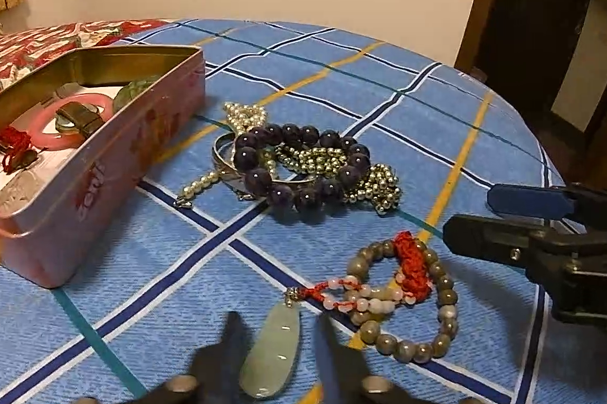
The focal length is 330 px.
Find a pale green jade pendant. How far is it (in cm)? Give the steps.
Location: (271, 353)
Edges: (254, 340), (296, 359)
Size in the image = sqrt((296 - 254)^2 + (359 - 340)^2) = 46 px
Actual size: about 1.7 cm
Distance from the camera = focal length * actual size / size in the image = 330 * 1.7 / 46 = 12.2 cm
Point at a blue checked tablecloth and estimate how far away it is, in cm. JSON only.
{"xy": [25, 328], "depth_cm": 10.8}
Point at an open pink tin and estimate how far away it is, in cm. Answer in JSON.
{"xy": [72, 176], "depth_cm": 11.7}
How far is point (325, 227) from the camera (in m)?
0.16
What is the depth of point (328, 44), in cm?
34.5
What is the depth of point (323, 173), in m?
0.18
